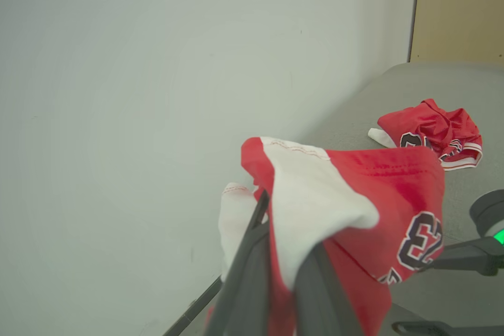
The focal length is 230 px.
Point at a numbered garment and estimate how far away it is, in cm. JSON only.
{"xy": [426, 126], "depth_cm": 37.0}
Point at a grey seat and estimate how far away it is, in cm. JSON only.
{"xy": [462, 299], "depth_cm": 35.3}
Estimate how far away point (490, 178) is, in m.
0.387
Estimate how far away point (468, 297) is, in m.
0.346
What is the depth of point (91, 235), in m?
0.378
